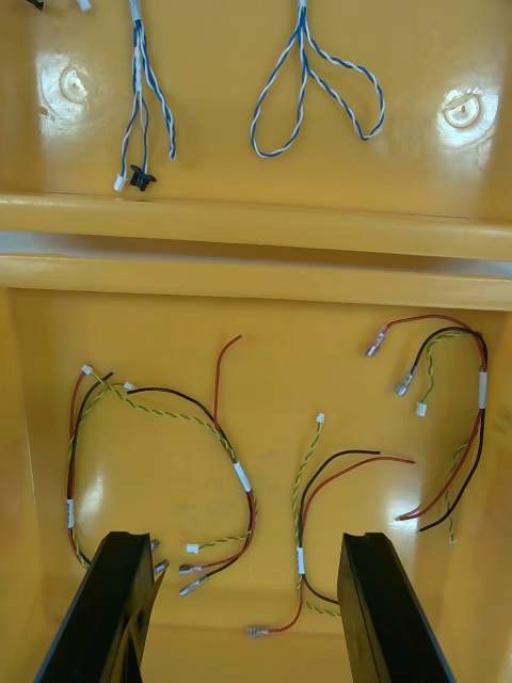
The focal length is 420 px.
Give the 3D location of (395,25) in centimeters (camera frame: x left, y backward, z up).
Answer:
(-7.6, -21.3, 16.2)

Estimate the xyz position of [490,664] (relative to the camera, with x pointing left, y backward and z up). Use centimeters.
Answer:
(-15.3, -26.2, -20.3)

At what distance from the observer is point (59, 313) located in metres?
0.258

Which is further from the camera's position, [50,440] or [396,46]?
[50,440]

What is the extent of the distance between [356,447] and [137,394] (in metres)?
0.148

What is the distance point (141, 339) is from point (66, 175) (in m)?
0.103

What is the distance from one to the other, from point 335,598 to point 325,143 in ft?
1.029

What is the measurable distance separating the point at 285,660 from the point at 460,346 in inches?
10.30

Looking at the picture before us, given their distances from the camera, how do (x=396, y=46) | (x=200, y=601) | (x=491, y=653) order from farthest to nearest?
1. (x=200, y=601)
2. (x=491, y=653)
3. (x=396, y=46)

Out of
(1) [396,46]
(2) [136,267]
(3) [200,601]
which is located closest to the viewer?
(2) [136,267]

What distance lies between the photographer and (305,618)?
1.040 feet

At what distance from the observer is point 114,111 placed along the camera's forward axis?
0.742 ft

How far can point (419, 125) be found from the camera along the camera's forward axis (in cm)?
22.7

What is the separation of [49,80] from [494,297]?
250mm

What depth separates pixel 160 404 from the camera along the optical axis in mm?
273

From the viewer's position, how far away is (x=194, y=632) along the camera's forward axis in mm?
322

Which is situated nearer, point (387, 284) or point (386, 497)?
point (387, 284)

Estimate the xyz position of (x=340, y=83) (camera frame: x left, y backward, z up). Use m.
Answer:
(-0.050, -0.221, 0.136)

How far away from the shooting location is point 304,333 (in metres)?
0.259

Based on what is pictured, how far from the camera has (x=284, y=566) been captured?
1.003 ft

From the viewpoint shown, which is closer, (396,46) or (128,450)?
(396,46)

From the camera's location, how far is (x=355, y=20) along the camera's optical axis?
213 millimetres

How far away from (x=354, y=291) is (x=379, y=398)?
10.7 centimetres
